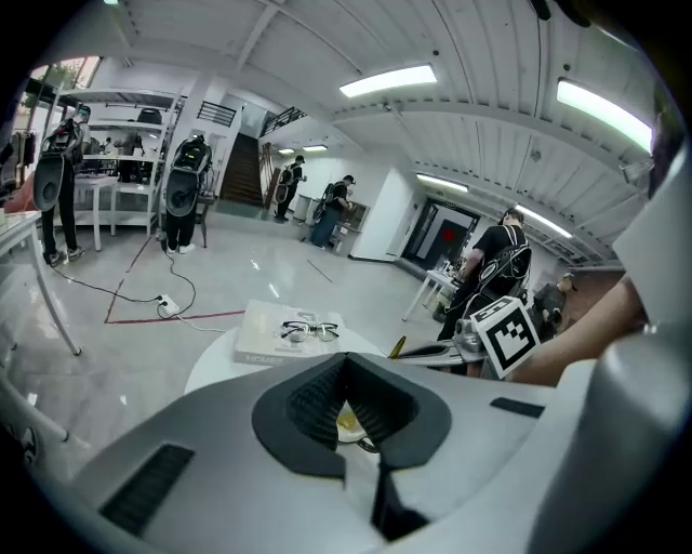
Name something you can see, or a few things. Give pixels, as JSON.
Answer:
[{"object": "cup", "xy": [348, 422]}]

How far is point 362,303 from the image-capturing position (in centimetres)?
223.7

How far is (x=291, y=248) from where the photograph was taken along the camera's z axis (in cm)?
301.0

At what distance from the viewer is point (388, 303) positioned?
254.5cm

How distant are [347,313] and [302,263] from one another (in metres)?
1.213

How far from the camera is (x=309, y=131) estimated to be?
3440 millimetres

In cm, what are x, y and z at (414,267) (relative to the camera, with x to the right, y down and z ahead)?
(237.5, -21.9, 509.8)

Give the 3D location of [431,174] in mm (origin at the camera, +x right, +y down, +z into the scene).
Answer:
(2071, -2312, 3151)

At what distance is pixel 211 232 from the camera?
2270mm

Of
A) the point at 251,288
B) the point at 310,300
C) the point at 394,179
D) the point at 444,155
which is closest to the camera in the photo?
the point at 251,288

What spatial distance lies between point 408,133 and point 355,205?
185.9 centimetres

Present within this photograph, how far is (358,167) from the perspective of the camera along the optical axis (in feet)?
11.680

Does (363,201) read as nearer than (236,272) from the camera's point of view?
No

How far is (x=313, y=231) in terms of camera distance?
3.687 m

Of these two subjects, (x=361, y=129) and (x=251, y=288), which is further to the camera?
(x=361, y=129)

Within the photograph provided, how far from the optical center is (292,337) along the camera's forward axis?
14.17 inches

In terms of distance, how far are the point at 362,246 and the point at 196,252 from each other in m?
3.290

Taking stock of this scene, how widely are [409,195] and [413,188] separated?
24.4 centimetres
